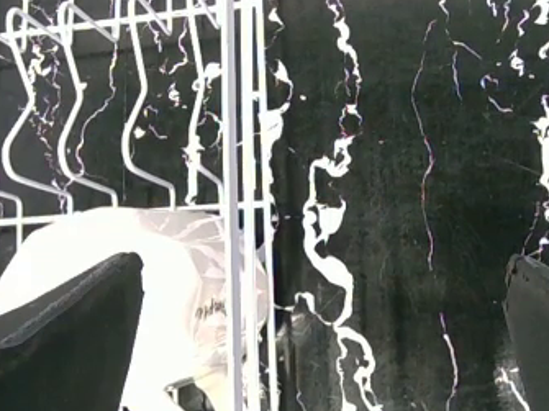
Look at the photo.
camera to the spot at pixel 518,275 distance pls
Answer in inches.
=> Maybe 5.3 inches.
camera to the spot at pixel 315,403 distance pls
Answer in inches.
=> Maybe 13.1 inches.
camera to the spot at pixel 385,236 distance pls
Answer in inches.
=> Maybe 13.0 inches.
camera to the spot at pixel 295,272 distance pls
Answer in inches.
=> Maybe 13.4 inches.
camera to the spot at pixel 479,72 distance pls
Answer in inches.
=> Maybe 12.8 inches.
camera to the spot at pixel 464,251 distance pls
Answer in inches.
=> Maybe 12.5 inches.
